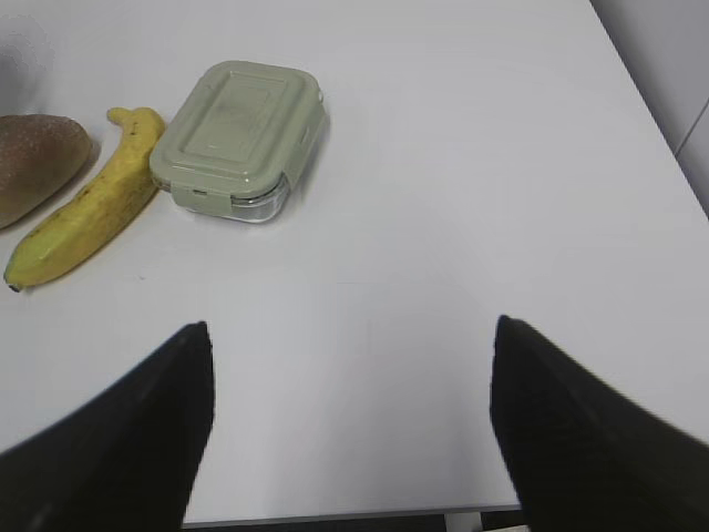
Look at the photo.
1. Is the lunch box near x=238, y=139 still farther away than 24 cm along the line the tool tip is pointing? True or false?
true
2. how much left or right till im lined up with the lunch box near x=238, y=139
I need it in centimeters. Tell me briefly.
For the lunch box near x=238, y=139: 7.8 cm to the left.
